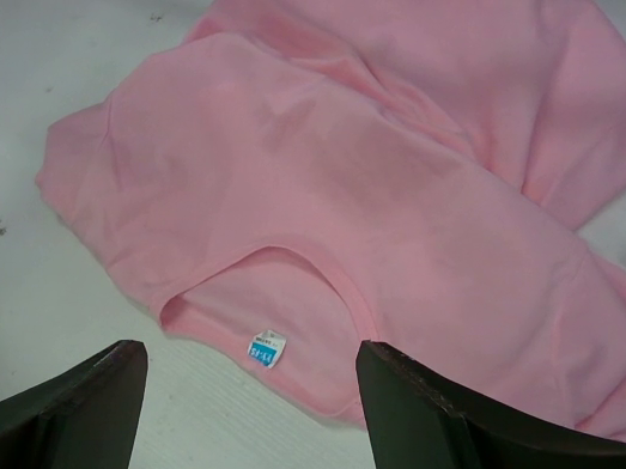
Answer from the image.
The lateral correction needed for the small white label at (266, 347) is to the right.
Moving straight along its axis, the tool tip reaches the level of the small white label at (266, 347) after 120 mm.
